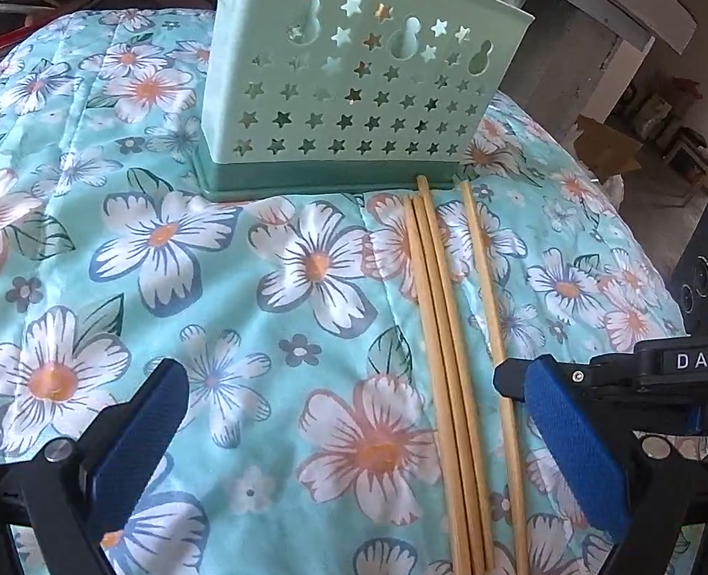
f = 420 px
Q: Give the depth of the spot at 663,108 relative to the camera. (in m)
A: 3.147 metres
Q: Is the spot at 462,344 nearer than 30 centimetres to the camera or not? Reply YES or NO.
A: YES
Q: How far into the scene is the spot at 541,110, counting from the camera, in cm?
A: 57.9 centimetres
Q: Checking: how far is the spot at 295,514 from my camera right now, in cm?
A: 13.2 centimetres
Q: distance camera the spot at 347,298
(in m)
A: 0.204 metres
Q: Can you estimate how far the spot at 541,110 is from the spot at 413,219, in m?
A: 0.480 metres
